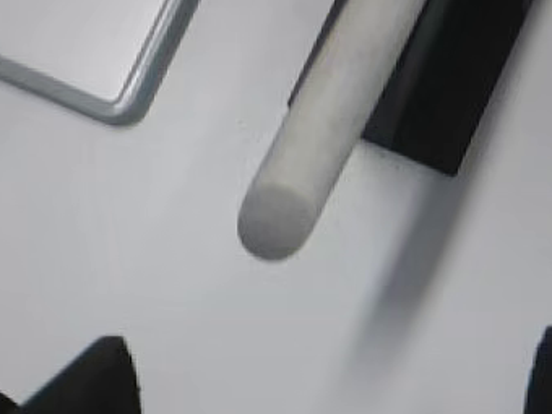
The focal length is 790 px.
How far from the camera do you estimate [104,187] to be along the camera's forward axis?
34.7 cm

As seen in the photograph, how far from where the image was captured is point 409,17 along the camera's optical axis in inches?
7.91

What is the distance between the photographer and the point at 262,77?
347 mm

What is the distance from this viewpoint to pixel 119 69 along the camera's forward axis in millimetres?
349

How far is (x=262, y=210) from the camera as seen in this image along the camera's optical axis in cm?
18.4

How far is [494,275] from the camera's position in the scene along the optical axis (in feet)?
1.055

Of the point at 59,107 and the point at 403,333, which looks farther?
the point at 59,107

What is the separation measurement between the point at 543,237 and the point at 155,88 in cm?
17.6

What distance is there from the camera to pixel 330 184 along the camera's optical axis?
0.191 metres

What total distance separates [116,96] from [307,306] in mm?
120

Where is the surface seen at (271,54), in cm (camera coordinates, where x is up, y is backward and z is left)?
(6.6, -34.8, 0.2)

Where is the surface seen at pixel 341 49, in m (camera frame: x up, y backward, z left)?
(0.038, -0.192, -0.016)

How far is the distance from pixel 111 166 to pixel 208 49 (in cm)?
6.5

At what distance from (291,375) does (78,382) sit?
231 millimetres

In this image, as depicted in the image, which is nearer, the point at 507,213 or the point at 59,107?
the point at 507,213

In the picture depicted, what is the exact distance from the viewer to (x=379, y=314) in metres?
0.325

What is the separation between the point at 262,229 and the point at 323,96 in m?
0.035

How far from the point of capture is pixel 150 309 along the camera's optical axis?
0.337 meters

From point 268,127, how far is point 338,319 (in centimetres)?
8.7

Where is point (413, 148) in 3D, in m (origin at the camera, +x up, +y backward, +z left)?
(0.024, -0.330, -0.057)

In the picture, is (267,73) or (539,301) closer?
(539,301)
